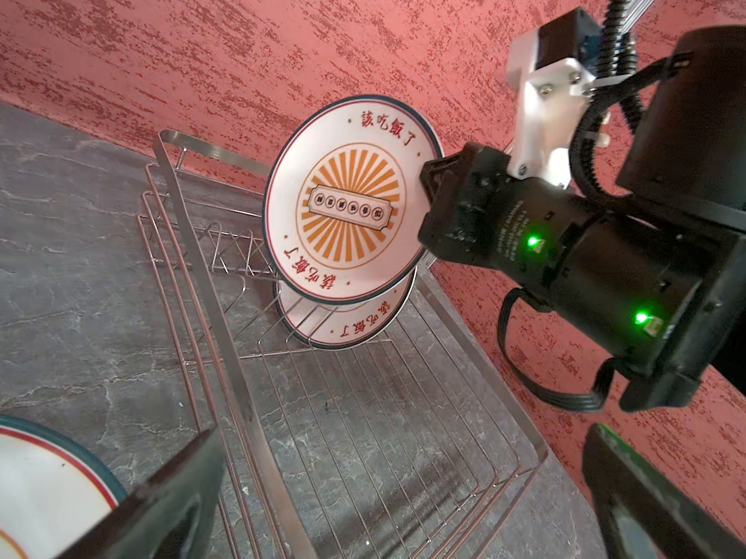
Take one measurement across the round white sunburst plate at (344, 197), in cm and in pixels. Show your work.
True size: about 17.9 cm
Edge pixels: (327, 304), (369, 95)
Size in the image = sqrt((369 - 327)^2 + (304 - 95)^2) = 213 px
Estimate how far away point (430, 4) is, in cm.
57.2
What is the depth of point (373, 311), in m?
0.39
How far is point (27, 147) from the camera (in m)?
0.37
